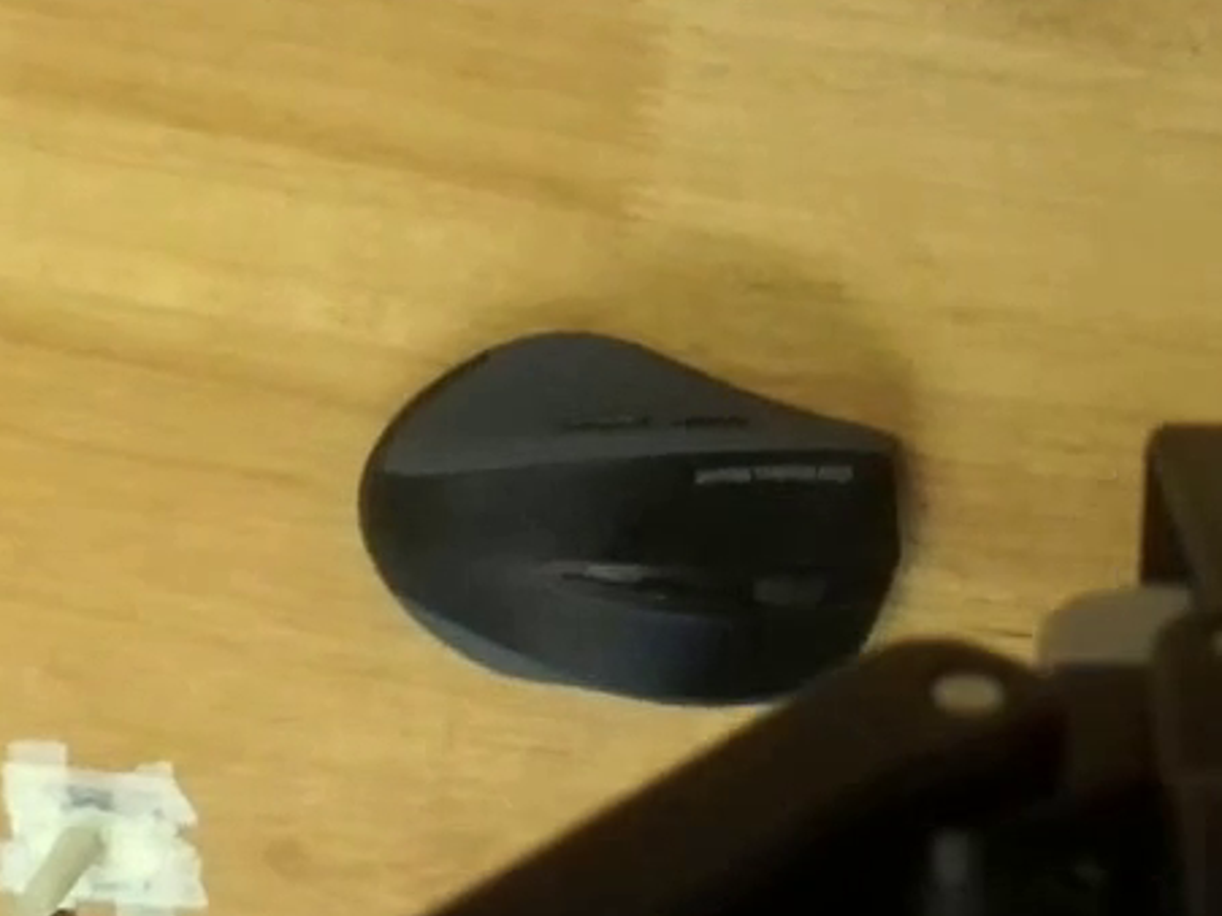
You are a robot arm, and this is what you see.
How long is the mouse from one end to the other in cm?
I'd say 10.1 centimetres.
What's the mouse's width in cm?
Close to 6.3 centimetres.
